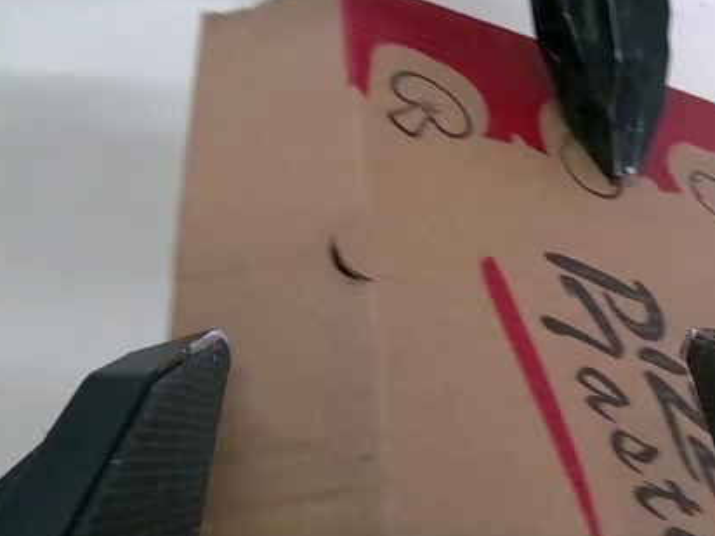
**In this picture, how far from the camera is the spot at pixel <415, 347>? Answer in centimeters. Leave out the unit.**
11.1

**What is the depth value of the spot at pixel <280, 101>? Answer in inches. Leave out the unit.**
5.3

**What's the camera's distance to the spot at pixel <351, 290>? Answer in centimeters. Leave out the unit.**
11.1

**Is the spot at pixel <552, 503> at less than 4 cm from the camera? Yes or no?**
No.

